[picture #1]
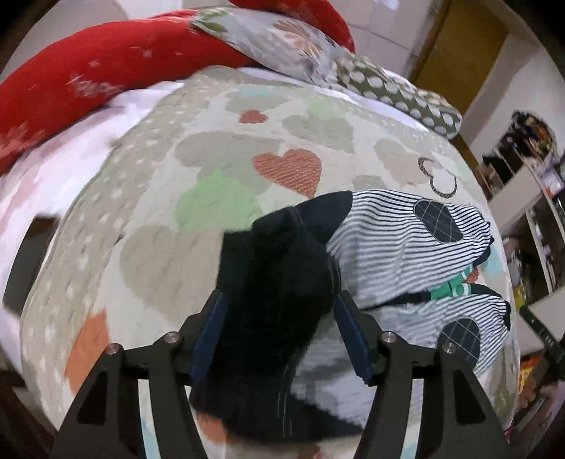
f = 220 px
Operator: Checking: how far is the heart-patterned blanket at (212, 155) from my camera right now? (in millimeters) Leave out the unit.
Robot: 267
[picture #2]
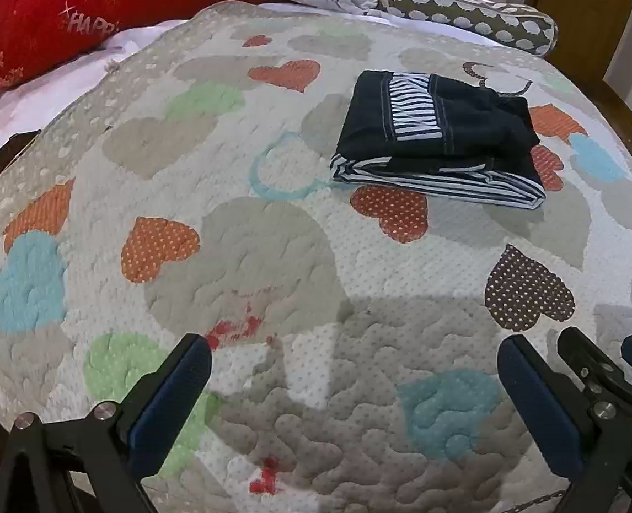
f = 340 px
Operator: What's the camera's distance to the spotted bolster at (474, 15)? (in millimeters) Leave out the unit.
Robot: 533
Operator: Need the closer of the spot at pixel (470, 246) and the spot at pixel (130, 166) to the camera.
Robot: spot at pixel (470, 246)
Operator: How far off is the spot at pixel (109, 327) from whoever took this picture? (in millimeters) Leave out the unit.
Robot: 182
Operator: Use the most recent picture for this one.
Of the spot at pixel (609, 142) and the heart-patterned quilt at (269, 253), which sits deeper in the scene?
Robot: spot at pixel (609, 142)
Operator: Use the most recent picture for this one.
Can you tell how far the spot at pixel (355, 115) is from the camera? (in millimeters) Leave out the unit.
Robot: 268
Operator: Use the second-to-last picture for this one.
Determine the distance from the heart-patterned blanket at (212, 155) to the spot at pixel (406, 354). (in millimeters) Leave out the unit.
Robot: 292
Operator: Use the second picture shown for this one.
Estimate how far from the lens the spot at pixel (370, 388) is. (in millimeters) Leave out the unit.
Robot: 170
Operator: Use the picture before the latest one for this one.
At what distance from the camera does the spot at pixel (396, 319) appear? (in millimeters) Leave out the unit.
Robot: 180
